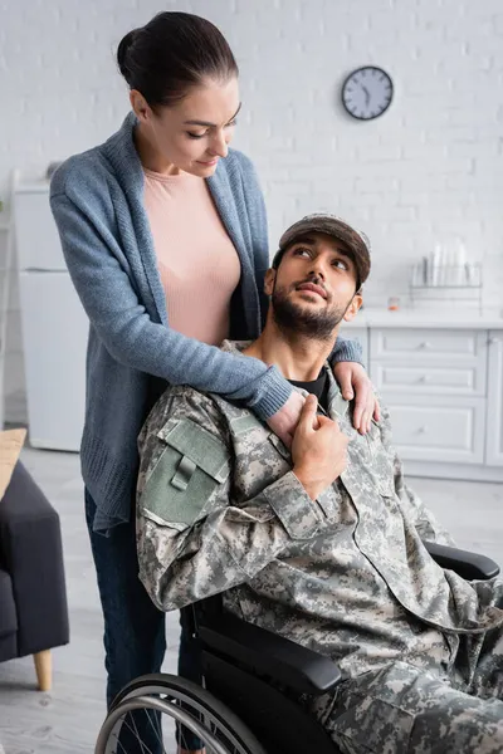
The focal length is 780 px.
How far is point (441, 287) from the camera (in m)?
4.13
